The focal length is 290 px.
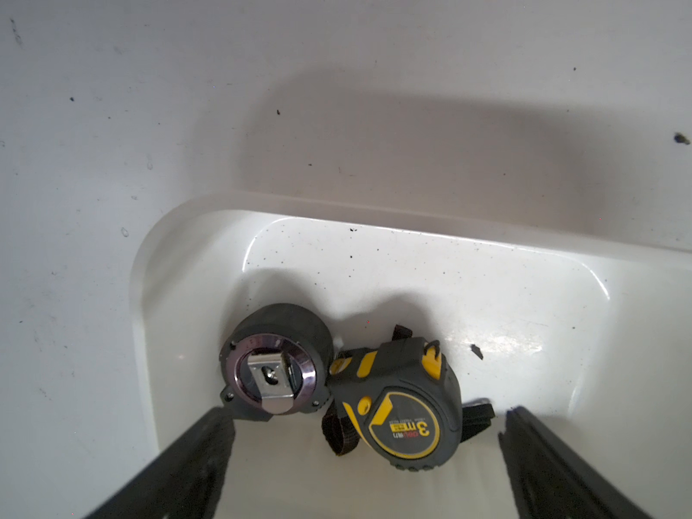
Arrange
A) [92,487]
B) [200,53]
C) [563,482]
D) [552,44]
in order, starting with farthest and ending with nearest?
[92,487] → [200,53] → [552,44] → [563,482]

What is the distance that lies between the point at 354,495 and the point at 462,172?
189 millimetres

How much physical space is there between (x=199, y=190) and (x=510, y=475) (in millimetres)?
193

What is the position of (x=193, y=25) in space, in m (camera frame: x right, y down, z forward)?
(-0.077, -0.112, 0.153)

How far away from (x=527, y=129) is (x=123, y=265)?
0.25 meters

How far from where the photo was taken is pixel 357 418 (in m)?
0.15

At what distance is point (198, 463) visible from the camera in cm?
8.1

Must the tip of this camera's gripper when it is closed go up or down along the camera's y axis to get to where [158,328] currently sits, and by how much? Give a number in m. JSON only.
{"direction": "up", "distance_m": 0.020}

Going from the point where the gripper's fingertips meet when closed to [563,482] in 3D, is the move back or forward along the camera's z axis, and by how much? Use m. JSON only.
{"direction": "back", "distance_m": 0.030}

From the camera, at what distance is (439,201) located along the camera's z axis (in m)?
0.15

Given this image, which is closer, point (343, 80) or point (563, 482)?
point (563, 482)

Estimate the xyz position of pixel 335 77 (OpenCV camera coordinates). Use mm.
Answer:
(-5, -87, 147)

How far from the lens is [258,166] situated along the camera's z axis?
0.17 meters

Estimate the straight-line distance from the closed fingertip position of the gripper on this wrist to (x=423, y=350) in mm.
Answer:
62

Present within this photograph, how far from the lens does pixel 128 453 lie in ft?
0.80

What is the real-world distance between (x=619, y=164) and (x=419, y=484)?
0.672 feet

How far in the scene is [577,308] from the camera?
0.515ft

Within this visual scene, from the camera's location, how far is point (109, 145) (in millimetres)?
178

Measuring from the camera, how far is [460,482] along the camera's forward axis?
0.598 feet

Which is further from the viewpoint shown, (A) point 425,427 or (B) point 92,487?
(B) point 92,487

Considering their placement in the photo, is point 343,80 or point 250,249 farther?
point 250,249

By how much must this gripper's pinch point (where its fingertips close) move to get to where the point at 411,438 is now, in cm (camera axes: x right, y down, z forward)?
(2.6, 3.5, 4.8)

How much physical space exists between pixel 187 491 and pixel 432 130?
0.16m

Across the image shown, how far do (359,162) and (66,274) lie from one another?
0.20m

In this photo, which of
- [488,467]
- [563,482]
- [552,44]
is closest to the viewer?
[563,482]

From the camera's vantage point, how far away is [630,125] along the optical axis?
0.13 m

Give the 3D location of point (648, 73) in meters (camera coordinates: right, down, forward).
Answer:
(0.142, -0.082, 0.123)
